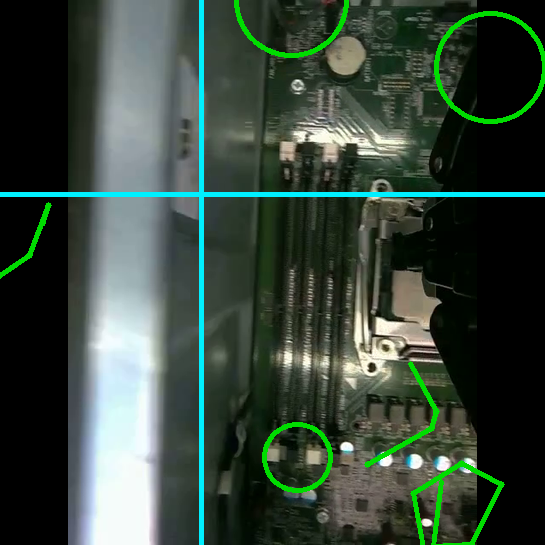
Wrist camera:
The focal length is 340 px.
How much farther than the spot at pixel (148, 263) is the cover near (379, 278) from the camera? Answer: Depth-wise, the cover near (379, 278) exceeds the spot at pixel (148, 263) by 0.11 m.
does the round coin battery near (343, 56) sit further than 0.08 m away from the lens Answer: yes
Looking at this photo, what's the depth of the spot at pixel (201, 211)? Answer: From where the picture was taken, the spot at pixel (201, 211) is about 0.08 m away.
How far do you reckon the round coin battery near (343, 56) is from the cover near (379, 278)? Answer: The round coin battery near (343, 56) and the cover near (379, 278) are 0.12 m apart.
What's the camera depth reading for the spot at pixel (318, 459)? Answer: The photo places the spot at pixel (318, 459) at a depth of 0.16 m.
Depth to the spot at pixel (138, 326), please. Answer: The scene depth at the spot at pixel (138, 326) is 0.06 m.
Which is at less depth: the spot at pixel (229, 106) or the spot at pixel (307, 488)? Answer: Of the spot at pixel (229, 106) and the spot at pixel (307, 488), the one in front from the camera's view is the spot at pixel (229, 106).
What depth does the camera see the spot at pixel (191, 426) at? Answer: In camera coordinates, the spot at pixel (191, 426) has a depth of 0.09 m.
